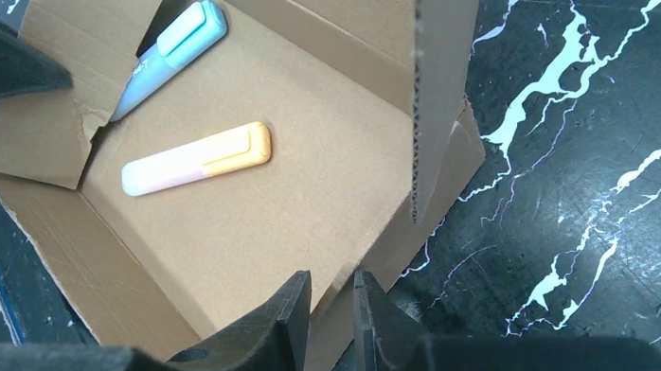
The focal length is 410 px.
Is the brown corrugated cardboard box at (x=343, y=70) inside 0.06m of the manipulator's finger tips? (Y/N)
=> N
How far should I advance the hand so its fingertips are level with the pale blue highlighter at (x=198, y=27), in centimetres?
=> ~17.5cm
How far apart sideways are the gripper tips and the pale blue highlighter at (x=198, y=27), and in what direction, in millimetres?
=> 84mm left
